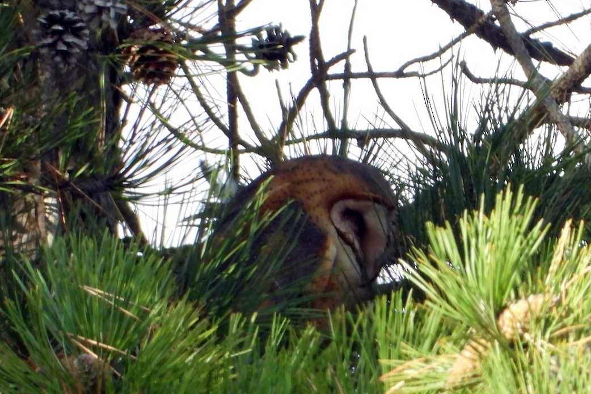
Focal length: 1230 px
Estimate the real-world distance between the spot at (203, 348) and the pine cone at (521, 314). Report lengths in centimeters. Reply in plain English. The straight-line distance between the spot at (203, 348) and the pine cone at (521, 314) is 23.1 cm.
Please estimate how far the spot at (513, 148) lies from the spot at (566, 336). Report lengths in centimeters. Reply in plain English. distance from the spot at (513, 148) to the spot at (566, 336) is roughly 35.5 cm
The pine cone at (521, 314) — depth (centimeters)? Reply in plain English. The pine cone at (521, 314) appears at a camera distance of 78.6 cm.
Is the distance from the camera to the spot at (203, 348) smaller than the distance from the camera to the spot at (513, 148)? Yes.
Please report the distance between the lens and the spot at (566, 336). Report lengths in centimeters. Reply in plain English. The camera sees the spot at (566, 336) at a depth of 78.3 cm.
